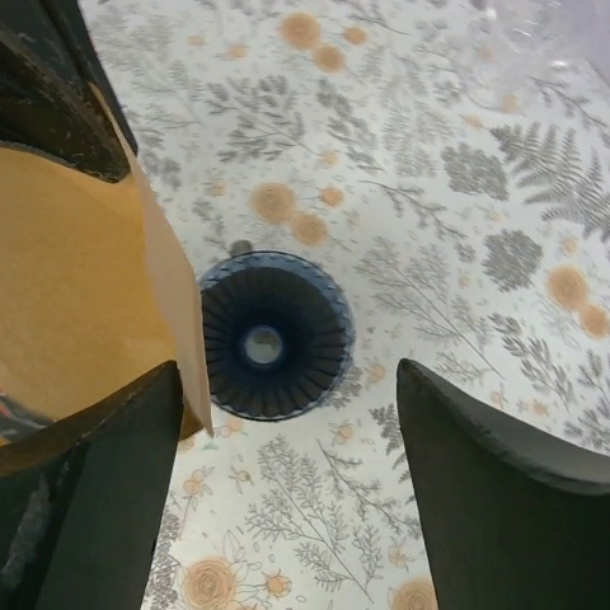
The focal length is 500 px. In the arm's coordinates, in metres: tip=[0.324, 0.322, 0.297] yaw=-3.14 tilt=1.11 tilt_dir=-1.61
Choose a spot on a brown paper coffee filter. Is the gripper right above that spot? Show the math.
Brown paper coffee filter: pixel (40, 248)
Spot straight below the gripper: (268, 401)
Offset right in the image ≈ -0.081 m
Offset up in the image ≈ 0.043 m
Image right, in the arm's axes = (cos(yaw), sin(yaw)) = (cos(-3.14), sin(-3.14)) = (-1.000, -0.002)
Image up, in the arm's axes = (-sin(yaw), cos(yaw)) = (0.002, -1.000)
Move = offset right × image right + offset up × image up = -0.081 × (-1.000, -0.002) + 0.043 × (0.002, -1.000) = (0.081, -0.043) m
Goal = tip + move = (0.324, 0.322) + (0.081, -0.043) = (0.405, 0.279) m
Length of the move = √(0.081² + (-0.043)²) = 0.092 m
Lined up (within 0.02 m)? 0.092 ≥ 0.02, so no
